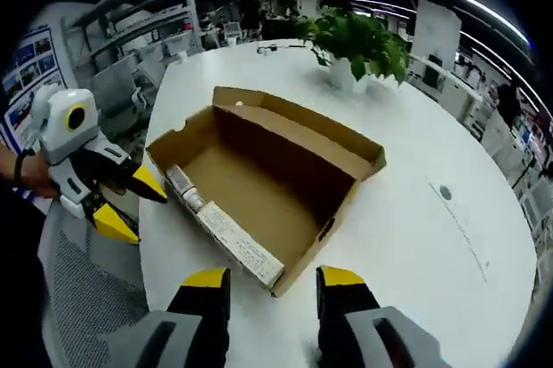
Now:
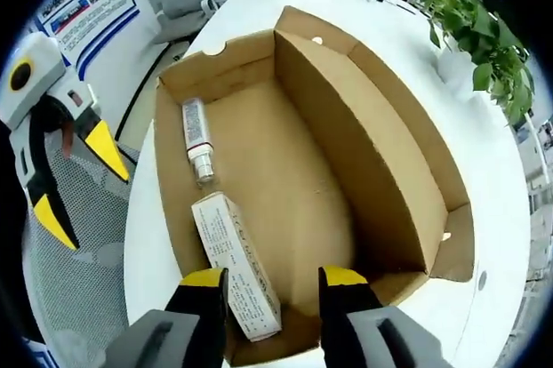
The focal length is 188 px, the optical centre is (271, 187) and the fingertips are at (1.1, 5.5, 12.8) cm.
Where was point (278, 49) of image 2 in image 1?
[218, 117]
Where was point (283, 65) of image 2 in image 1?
[224, 127]
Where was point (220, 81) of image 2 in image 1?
[188, 148]
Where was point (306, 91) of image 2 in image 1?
[245, 137]
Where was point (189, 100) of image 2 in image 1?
[171, 167]
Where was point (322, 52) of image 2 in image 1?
[246, 109]
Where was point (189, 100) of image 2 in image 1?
[171, 166]
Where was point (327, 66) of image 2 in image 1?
[252, 117]
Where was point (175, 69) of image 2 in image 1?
[156, 147]
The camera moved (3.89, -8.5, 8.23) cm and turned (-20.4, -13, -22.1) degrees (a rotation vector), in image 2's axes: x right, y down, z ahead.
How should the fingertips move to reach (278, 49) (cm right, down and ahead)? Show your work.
Same point in image 1: (218, 117)
Lens distortion: too large to triangulate
Depth ≈ 18.7 cm
Right of the camera ≈ 0.8 cm
Down from the camera ≈ -17.1 cm
From the fingertips = (right, down, depth) − fingertips = (0.8, -17.1, 18.7) − (1.1, 5.5, 12.8) = (-0.3, -22.6, 5.9) cm
If I closed now, would that point be between the fingertips? no
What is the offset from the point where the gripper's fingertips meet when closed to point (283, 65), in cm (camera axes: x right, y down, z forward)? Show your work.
Same point in image 1: (224, 127)
Lens distortion: too large to triangulate
Depth ≈ 20.1 cm
Right of the camera ≈ 1.4 cm
Down from the camera ≈ -15.4 cm
From the fingertips = (right, down, depth) − fingertips = (1.4, -15.4, 20.1) − (1.1, 5.5, 12.8) = (0.3, -20.9, 7.3) cm
If I closed now, would that point be between the fingertips? no
